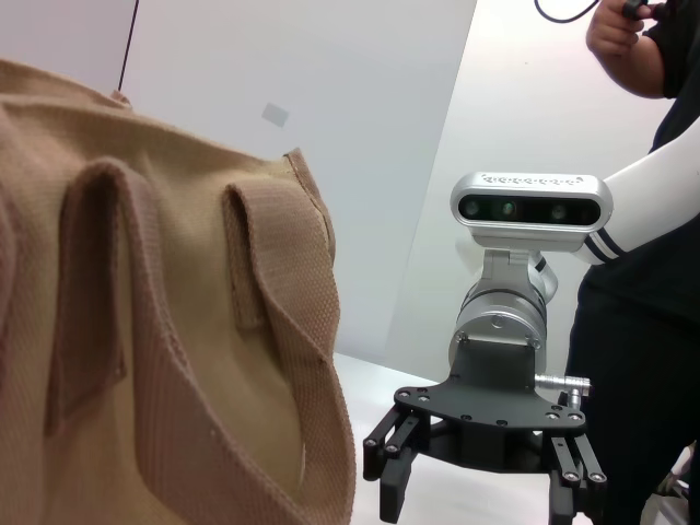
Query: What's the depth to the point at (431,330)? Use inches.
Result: It's roughly 72.8 in from the lens.
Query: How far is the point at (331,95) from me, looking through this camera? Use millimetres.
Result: 890 mm, roughly.
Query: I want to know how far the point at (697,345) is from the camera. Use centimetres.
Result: About 85.6 cm from the camera.
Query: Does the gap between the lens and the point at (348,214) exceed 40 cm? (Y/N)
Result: Y
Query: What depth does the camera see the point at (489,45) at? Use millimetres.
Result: About 1705 mm.
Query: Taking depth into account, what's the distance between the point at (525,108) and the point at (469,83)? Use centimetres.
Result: Around 15.9 cm.
